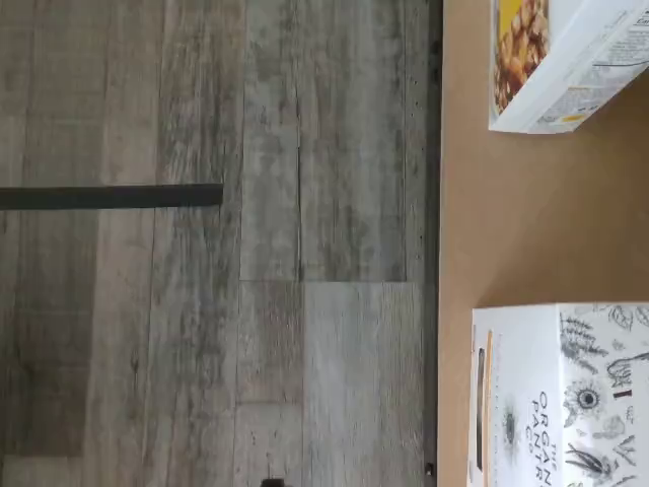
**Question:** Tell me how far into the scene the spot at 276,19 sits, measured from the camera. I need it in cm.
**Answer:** 52.8 centimetres.

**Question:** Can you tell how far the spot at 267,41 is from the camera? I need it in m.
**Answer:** 0.525 metres.

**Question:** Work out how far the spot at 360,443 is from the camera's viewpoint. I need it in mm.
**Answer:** 483 millimetres.

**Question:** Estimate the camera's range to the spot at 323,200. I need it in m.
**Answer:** 0.505 metres.

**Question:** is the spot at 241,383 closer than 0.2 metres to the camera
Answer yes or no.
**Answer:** No.

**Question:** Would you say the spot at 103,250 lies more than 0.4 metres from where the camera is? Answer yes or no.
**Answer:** Yes.

